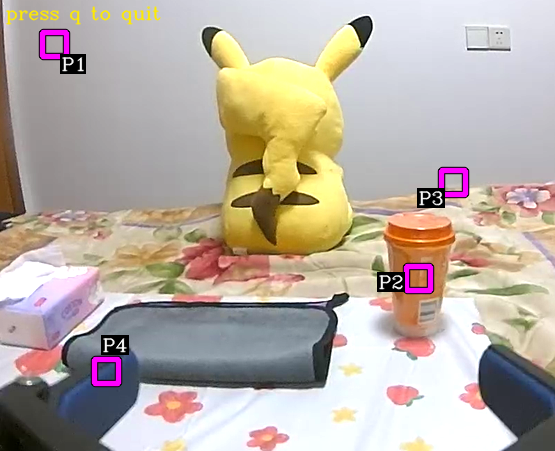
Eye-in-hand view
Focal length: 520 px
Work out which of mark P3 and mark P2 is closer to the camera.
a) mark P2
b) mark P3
a
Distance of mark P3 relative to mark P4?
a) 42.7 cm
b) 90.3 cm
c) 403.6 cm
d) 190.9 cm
d
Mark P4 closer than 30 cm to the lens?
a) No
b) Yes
b
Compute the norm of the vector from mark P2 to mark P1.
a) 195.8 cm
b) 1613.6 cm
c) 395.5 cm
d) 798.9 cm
a
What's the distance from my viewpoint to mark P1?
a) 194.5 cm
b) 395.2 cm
a
